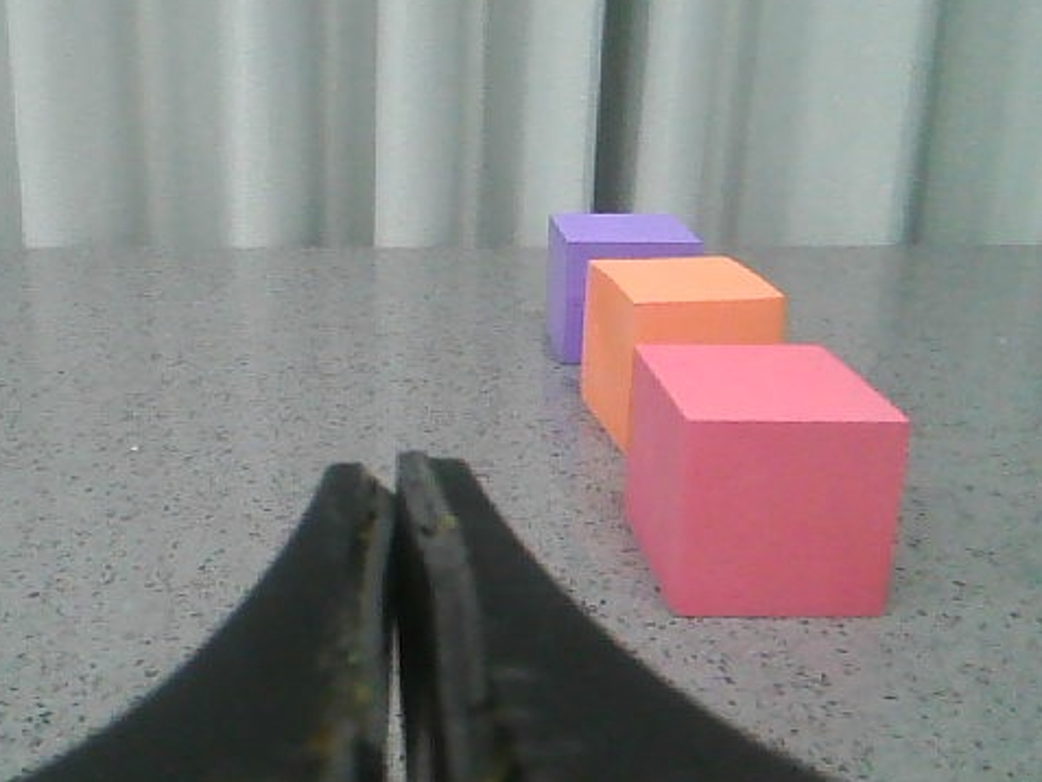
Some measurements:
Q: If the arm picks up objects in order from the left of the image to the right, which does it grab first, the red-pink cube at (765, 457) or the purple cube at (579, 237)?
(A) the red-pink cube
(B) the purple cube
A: B
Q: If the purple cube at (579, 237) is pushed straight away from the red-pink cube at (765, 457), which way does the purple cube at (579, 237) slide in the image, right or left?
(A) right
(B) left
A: B
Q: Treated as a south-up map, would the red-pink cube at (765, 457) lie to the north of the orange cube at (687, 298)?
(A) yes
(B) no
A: A
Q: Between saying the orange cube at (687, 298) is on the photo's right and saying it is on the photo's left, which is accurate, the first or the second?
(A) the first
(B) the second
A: A
